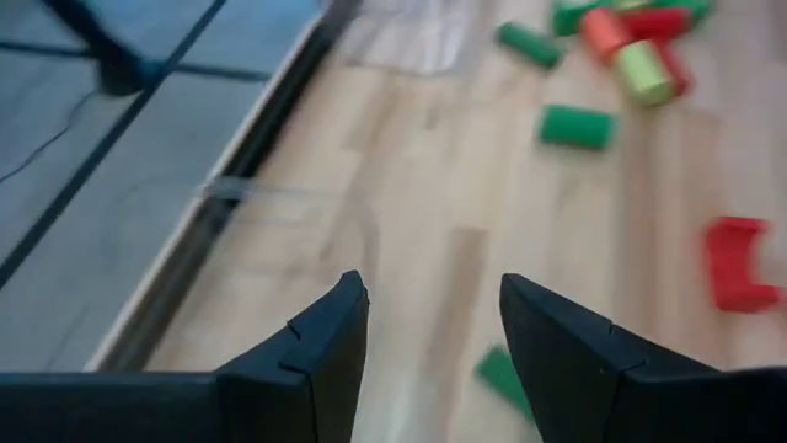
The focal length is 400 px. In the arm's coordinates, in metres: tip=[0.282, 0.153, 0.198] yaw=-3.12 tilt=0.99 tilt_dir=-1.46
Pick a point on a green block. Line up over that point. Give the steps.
Green block: pixel (637, 62)
Where the gripper would land: (456, 423)
Gap right in the picture ≈ 0.200 m
Gap up in the picture ≈ 0.297 m
Picture right, in the arm's axes = (cos(yaw), sin(yaw)) = (cos(-3.12), sin(-3.12)) = (-1.000, -0.022)
Picture up, in the arm's axes = (-sin(yaw), cos(yaw)) = (0.022, -1.000)
Move = gap right × picture right + gap up × picture up = 0.200 × (-1.000, -0.022) + 0.297 × (0.022, -1.000) = (-0.193, -0.301) m
Goal = tip + move = (0.282, 0.153) + (-0.193, -0.301) = (0.089, -0.148) m
Length of the move = √((-0.193)² + (-0.301)²) = 0.358 m
Already lined up (within 0.02 m)? 0.358 ≥ 0.02, so no
